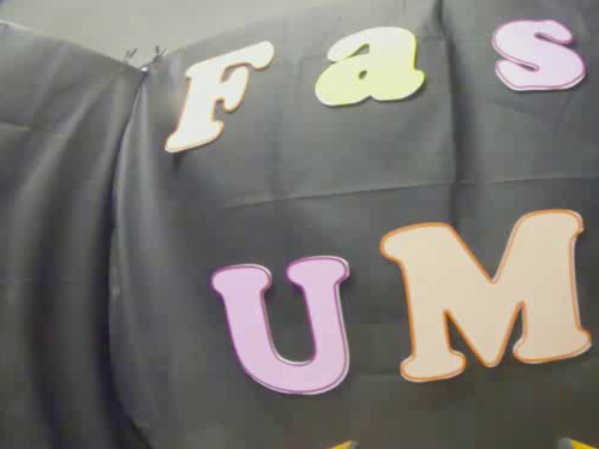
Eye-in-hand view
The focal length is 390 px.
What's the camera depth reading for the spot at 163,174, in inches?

Roughly 37.2 in

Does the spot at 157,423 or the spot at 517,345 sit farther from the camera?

The spot at 157,423

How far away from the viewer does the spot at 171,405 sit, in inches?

Roughly 32.5 in

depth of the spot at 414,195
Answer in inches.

Roughly 26.8 in

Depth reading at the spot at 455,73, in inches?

Roughly 27.6 in

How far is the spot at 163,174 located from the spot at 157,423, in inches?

Roughly 26.6 in

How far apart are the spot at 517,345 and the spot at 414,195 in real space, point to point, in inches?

Roughly 14.1 in

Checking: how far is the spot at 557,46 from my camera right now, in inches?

Roughly 25.2 in

